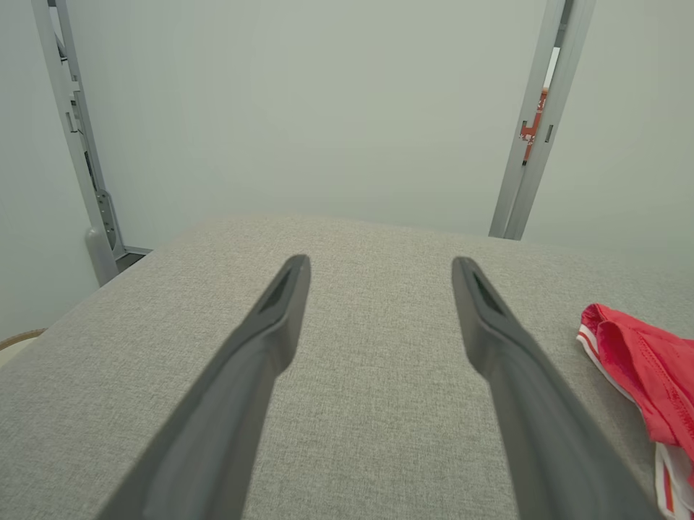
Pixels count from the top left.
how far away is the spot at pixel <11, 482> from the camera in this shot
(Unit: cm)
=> 19.5
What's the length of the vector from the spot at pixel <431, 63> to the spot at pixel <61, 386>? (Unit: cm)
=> 71.4
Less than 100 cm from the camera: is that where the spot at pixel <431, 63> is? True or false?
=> true
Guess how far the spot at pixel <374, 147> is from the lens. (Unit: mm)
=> 750
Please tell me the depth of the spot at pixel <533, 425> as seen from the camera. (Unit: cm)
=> 6.0
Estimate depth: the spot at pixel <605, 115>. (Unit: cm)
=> 64.0
